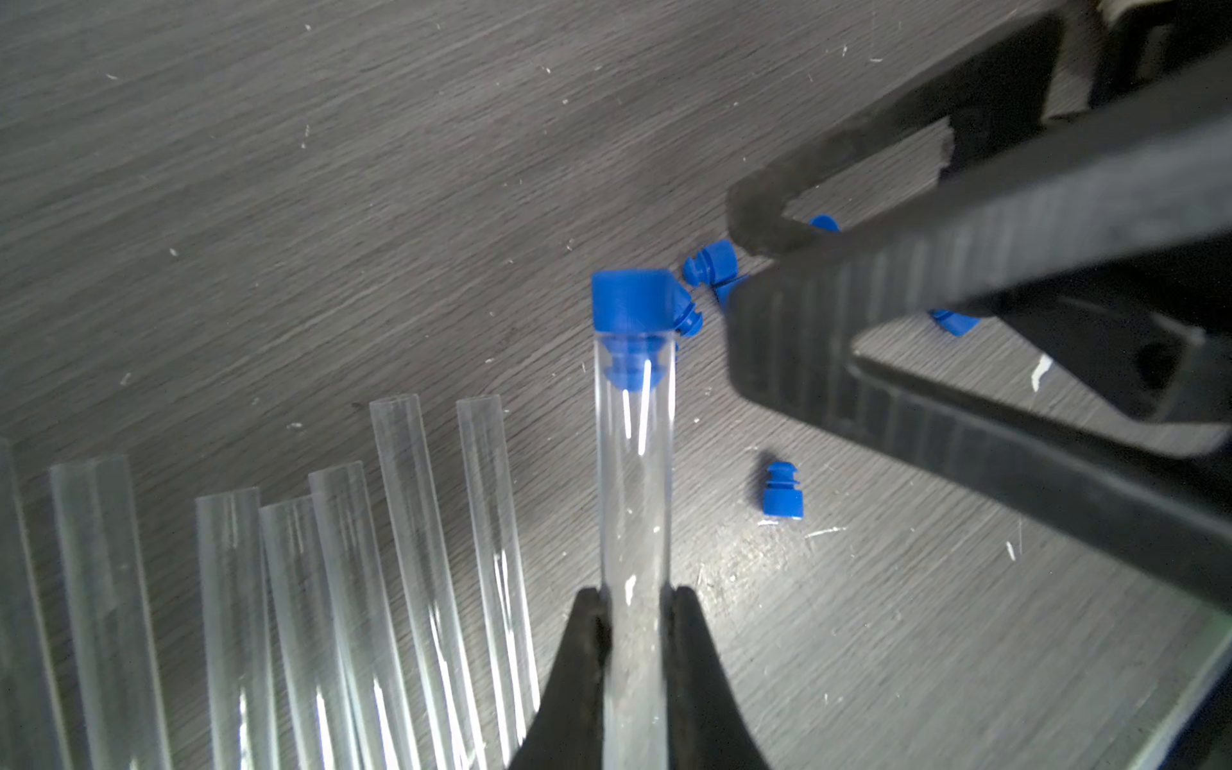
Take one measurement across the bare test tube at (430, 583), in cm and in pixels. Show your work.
Real span ≈ 1.6 cm
Endpoints: (404, 589), (451, 580)
Span in pixels = sqrt((451 - 404)^2 + (589 - 580)^2) = 48 px
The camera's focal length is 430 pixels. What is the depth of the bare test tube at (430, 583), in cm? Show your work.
Distance from the camera = focal length * real span / span in pixels = 430 * 1.6 / 48 = 14.3 cm
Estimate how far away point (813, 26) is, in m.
0.215
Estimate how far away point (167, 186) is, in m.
0.152
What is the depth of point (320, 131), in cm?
16.4
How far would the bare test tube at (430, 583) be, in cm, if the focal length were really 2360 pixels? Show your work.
Distance from the camera = focal length * real span / span in pixels = 2360 * 1.6 / 48 = 78.7 cm
